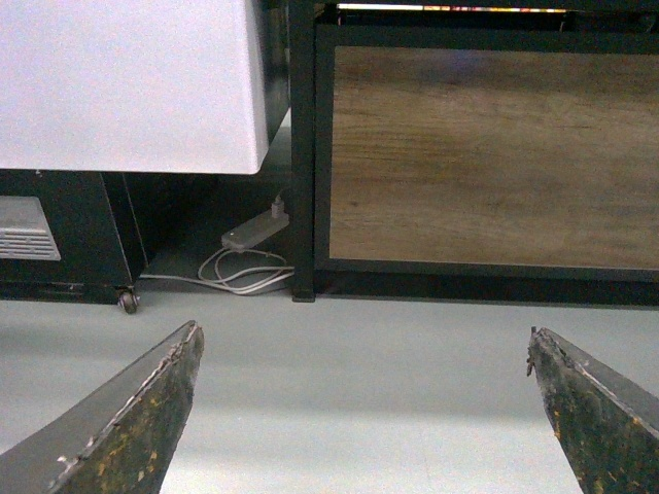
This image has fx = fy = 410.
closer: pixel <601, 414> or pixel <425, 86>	Pixel <601, 414>
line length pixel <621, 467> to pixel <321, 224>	783 mm
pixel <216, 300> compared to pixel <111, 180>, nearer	Pixel <111, 180>
